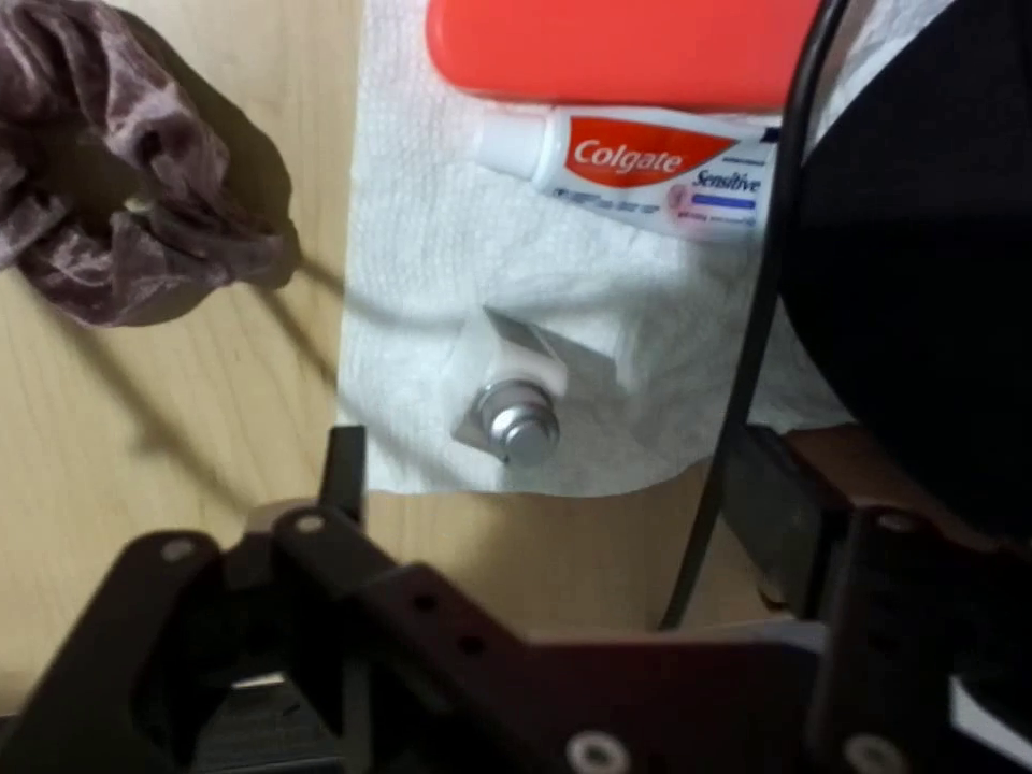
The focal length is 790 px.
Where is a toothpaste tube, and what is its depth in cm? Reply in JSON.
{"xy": [668, 170], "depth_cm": 23.3}
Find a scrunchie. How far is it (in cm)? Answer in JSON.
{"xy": [38, 62], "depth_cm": 21.4}
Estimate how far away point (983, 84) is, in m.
0.215
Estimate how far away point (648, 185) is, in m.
0.234
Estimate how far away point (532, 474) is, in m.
0.274
